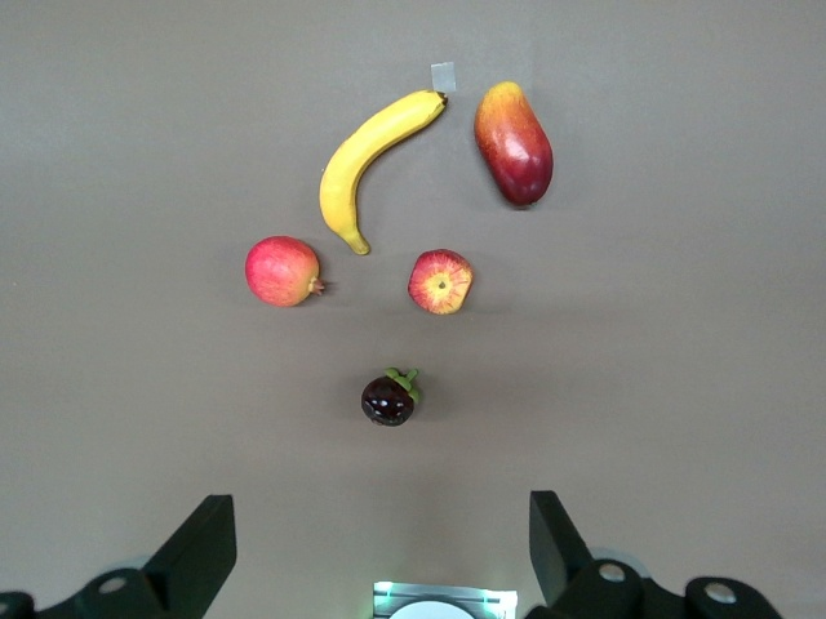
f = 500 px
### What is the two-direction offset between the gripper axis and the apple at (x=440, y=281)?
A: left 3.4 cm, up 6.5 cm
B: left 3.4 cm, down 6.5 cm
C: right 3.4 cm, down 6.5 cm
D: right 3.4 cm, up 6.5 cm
D

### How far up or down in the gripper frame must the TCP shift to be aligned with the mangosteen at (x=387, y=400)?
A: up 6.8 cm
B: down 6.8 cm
B

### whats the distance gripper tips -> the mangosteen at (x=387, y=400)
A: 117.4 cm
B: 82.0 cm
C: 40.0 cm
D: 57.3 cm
C

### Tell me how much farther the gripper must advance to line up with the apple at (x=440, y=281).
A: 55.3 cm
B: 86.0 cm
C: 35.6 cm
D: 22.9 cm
C

